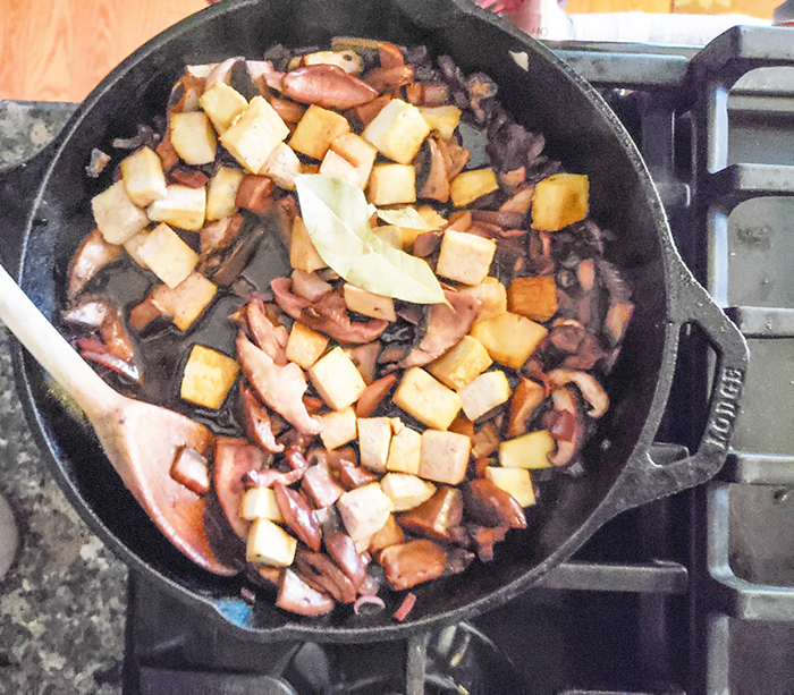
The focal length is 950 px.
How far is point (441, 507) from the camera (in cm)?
47.2
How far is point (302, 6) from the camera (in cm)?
46.5
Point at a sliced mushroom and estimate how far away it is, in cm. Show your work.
Position in the image: (235, 476)
Edges: (235, 532), (236, 439)
Size in the image = sqrt((236 - 235)^2 + (532 - 439)^2) = 93 px
Actual size ≈ 4.6 cm
Distance = focal length * actual size / size in the image = 950 * 4.6 / 93 = 47.0 cm
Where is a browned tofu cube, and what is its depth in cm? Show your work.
Position in the image: (509, 338)
Edges: (471, 333), (540, 341)
Size in the image = sqrt((540 - 471)^2 + (341 - 333)^2) = 69 px
Actual size ≈ 3.6 cm
Distance = focal length * actual size / size in the image = 950 * 3.6 / 69 = 49.6 cm
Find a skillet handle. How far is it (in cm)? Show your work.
Position in the image: (719, 406)
Edges: (667, 494), (717, 306)
Size in the image = sqrt((717 - 667)^2 + (494 - 306)^2) = 195 px
Actual size ≈ 8.4 cm
Distance = focal length * actual size / size in the image = 950 * 8.4 / 195 = 40.9 cm
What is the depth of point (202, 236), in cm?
48.6
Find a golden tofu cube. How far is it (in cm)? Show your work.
Position in the image: (254, 135)
Edges: (241, 164), (270, 106)
Size in the image = sqrt((270 - 241)^2 + (164 - 106)^2) = 65 px
Actual size ≈ 3.2 cm
Distance = focal length * actual size / size in the image = 950 * 3.2 / 65 = 46.8 cm
